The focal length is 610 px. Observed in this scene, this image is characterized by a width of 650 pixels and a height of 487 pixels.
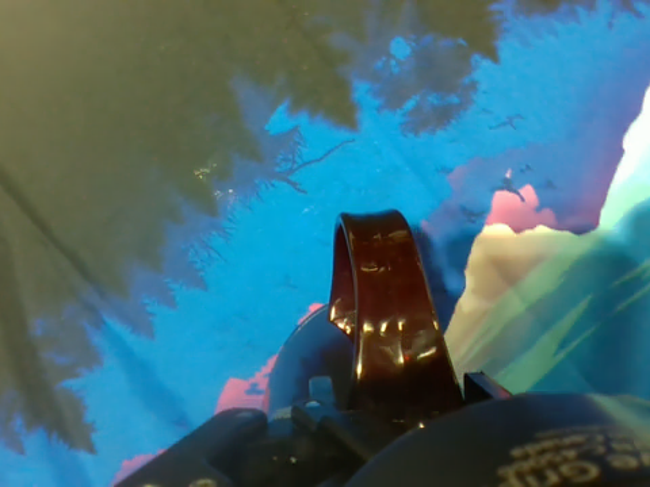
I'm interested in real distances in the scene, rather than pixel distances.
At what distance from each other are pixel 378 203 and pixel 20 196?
9.32 inches

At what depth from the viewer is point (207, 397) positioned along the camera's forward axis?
0.412 meters

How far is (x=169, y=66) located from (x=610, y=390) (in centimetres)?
36.0

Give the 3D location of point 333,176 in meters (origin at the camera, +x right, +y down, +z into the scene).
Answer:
(0.006, -0.044, 0.403)

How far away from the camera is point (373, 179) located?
0.403 m

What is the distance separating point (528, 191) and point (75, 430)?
0.343 meters

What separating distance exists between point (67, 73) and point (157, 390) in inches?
8.59

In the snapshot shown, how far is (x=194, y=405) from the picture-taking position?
1.352 feet

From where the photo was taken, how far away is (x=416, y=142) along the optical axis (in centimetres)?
40.1

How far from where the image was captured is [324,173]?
40.3 centimetres

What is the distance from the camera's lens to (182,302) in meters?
0.408

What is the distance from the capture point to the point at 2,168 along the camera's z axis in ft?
1.303

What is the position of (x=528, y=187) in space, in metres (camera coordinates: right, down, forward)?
(0.132, -0.036, 0.405)

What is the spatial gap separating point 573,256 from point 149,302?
0.282 m

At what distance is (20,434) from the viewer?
413 millimetres

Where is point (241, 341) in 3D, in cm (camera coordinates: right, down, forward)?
(-5.6, 6.6, 41.1)

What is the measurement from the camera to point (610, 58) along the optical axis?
399mm

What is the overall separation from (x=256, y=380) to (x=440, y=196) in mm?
174
